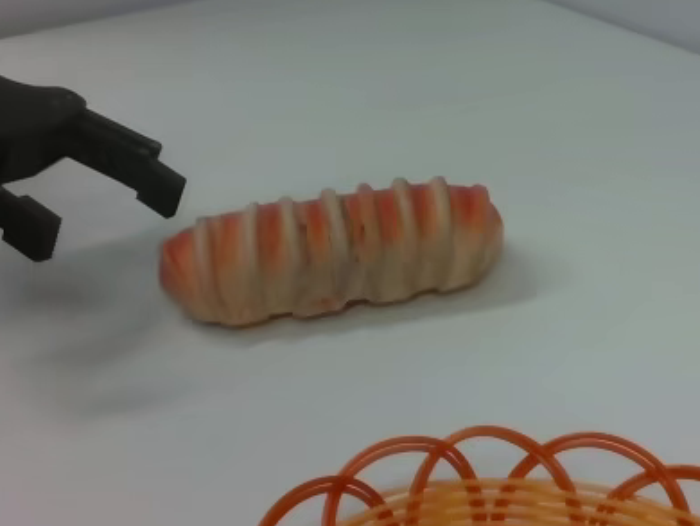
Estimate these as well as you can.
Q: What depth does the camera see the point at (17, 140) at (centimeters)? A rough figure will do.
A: 45
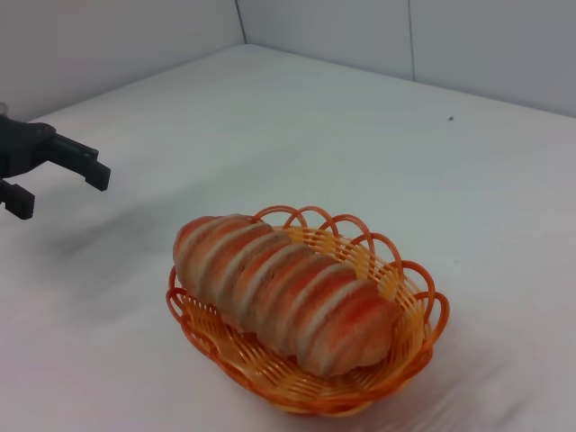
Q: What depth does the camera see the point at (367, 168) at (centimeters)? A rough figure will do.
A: 49
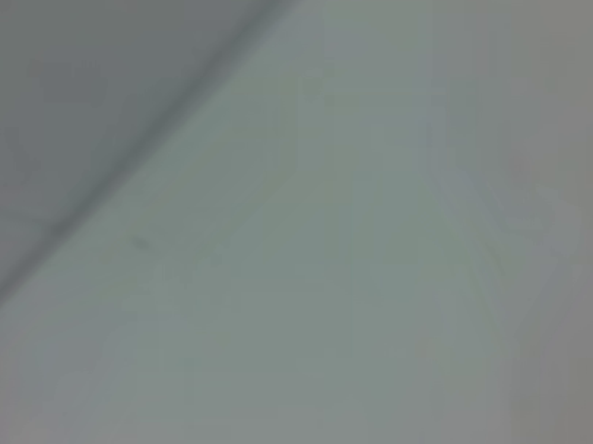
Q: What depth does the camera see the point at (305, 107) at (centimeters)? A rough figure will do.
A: 47
